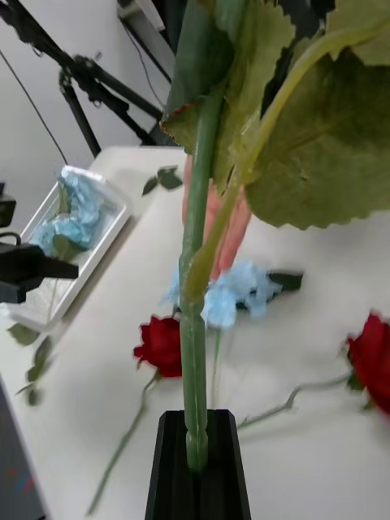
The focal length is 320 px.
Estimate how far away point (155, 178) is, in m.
0.77
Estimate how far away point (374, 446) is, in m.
0.31
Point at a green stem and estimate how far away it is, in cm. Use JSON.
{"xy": [142, 407], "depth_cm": 49.4}
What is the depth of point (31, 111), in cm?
202.1
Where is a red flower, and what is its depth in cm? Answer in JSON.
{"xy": [162, 344], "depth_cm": 45.7}
